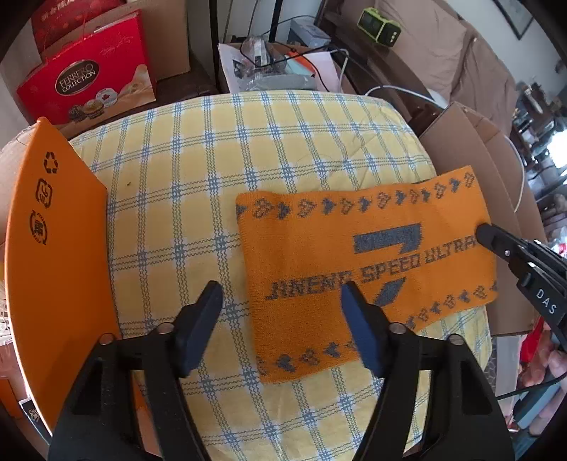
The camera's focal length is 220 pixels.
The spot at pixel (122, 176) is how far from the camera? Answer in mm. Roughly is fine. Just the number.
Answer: 144
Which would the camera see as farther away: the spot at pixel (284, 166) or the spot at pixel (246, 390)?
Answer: spot at pixel (284, 166)
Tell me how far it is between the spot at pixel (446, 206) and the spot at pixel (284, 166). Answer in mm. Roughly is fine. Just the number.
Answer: 150
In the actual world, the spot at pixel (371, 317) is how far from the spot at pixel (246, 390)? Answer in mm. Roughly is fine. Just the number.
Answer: 97
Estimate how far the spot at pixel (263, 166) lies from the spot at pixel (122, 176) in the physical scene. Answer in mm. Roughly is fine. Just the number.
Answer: 121
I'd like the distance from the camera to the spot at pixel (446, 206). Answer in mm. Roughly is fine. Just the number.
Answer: 155
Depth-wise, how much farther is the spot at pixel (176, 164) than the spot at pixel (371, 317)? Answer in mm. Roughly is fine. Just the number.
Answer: 76
